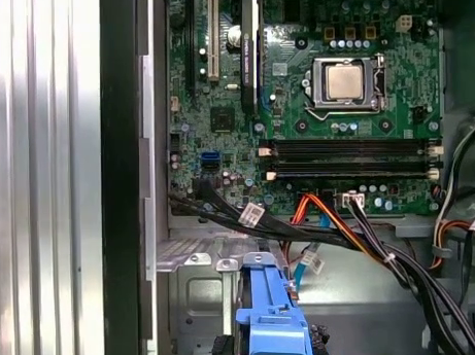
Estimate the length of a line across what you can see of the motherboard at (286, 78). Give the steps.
True span ≈ 24.3 cm
Edge pixels: (169, 79), (439, 77)
Apparent span = √((439 - 169)² + (79 - 77)²) = 270 px
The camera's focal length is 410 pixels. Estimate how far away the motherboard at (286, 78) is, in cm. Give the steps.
Depth = focal length × true span / apparent span = 410 × 24.3 / 270 = 36.9 cm
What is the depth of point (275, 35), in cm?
36.5
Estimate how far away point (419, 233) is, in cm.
37.1
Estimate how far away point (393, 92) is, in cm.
36.5
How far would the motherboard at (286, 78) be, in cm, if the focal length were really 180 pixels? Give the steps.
Depth = focal length × true span / apparent span = 180 × 24.3 / 270 = 16.2 cm
